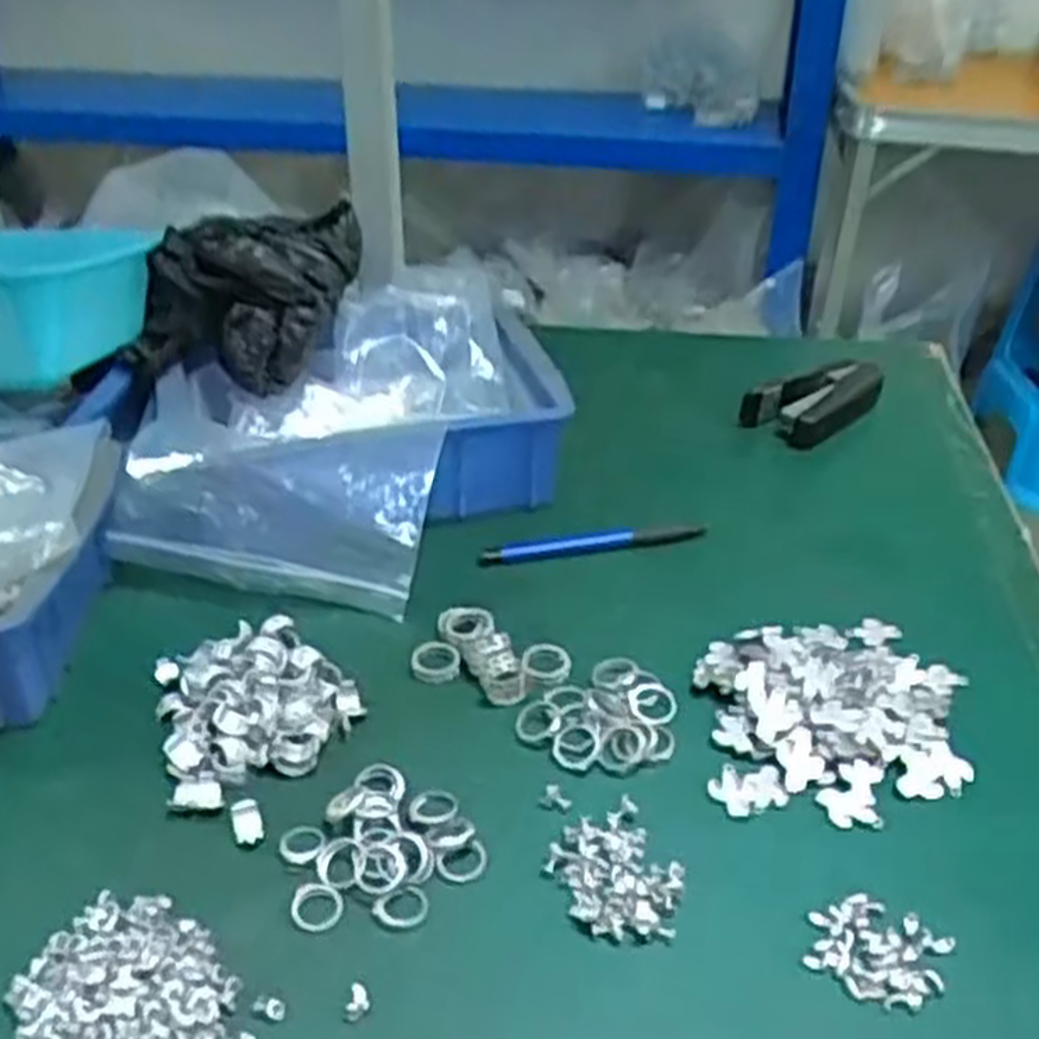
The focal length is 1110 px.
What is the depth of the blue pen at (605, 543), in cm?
68.5
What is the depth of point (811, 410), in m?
0.825
